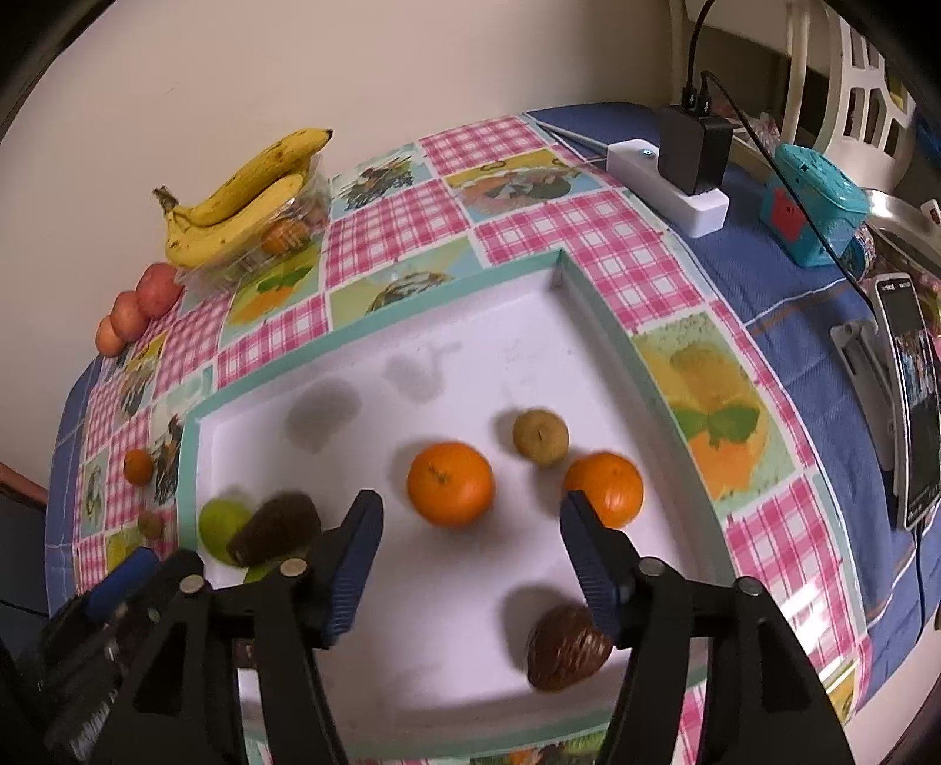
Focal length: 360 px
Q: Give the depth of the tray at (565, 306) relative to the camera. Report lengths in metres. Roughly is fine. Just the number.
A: 0.21
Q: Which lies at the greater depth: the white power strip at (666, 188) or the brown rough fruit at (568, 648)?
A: white power strip
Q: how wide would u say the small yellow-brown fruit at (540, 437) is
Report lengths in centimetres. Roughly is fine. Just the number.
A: 3
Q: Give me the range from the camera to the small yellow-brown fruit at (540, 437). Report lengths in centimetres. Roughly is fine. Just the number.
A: 16
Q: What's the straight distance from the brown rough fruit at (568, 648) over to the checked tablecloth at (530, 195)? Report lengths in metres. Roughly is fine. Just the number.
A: 0.30
